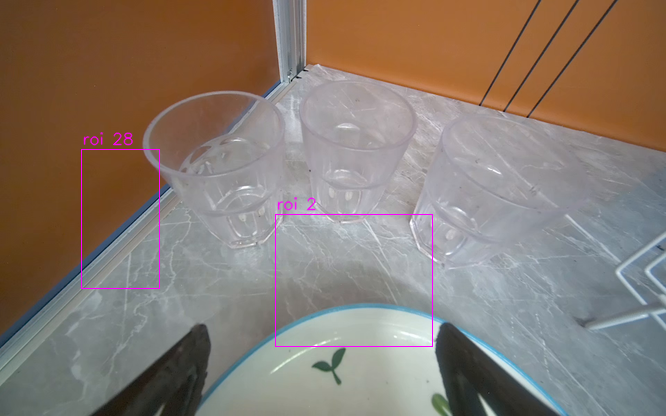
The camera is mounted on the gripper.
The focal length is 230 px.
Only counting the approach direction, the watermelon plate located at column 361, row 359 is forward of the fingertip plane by 1.5 cm.
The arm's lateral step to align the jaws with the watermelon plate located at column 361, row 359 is 2.0 cm right.
